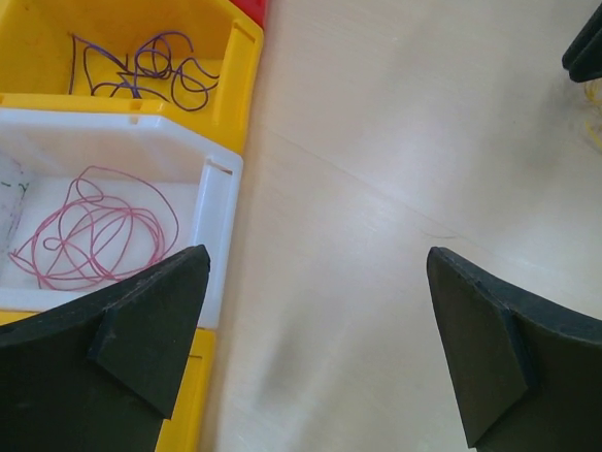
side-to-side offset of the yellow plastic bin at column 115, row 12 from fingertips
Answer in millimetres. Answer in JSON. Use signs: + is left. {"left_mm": 164}
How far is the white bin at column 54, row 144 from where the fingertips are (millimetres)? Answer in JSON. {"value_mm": 224}
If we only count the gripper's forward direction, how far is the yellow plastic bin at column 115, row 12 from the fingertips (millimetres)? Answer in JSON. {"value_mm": 237}
